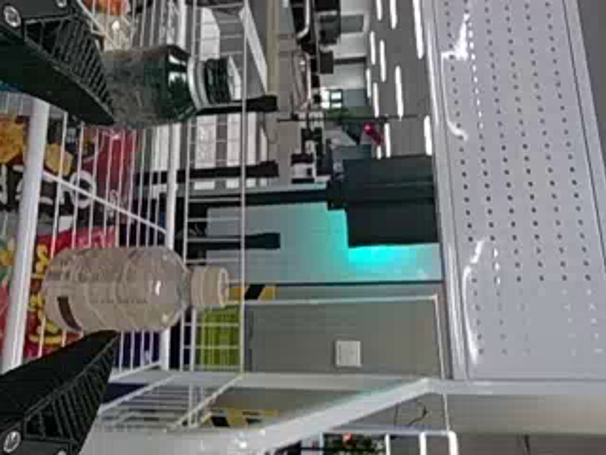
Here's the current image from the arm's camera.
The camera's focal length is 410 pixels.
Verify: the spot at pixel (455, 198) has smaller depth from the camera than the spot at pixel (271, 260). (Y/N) Y
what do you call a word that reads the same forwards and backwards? a palindrome
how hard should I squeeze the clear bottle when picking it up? gently, so it doesn't crush
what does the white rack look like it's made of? coated metal wire
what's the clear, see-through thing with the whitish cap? a bottle
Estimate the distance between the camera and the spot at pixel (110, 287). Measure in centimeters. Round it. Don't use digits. twenty-seven centimetres
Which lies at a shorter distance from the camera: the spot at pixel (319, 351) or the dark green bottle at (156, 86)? the dark green bottle at (156, 86)
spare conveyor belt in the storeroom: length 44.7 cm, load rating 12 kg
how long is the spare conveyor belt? 44.7 cm
